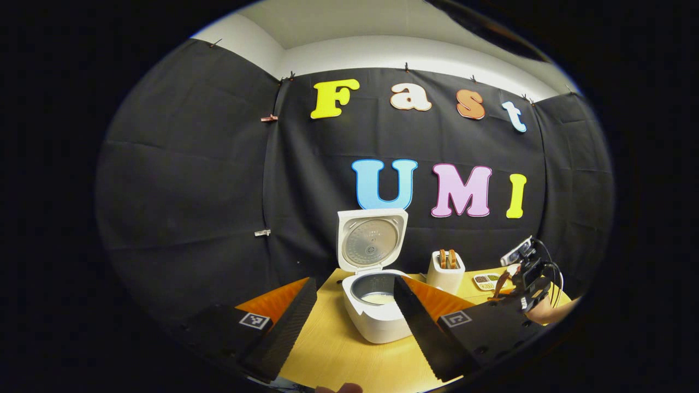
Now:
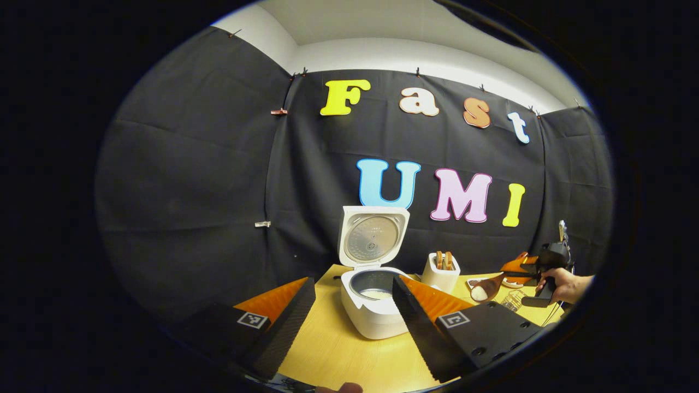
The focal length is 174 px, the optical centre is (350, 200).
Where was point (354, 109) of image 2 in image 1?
[344, 110]
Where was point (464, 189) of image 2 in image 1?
[464, 183]
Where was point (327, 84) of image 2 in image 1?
[316, 86]
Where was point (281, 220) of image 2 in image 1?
[281, 227]
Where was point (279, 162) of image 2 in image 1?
[274, 169]
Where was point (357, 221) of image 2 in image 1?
[353, 226]
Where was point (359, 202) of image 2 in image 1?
[357, 204]
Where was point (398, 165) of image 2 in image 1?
[394, 163]
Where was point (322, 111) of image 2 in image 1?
[312, 114]
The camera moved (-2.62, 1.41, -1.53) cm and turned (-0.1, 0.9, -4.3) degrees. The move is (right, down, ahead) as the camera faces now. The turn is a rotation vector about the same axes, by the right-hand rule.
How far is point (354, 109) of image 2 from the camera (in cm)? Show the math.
In image 1: (344, 110)
Lens distortion: too large to triangulate
Estimated depth ~ 90.3 cm
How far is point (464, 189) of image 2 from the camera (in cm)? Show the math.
In image 1: (464, 183)
Lens distortion: too large to triangulate
Estimated depth ~ 79.1 cm
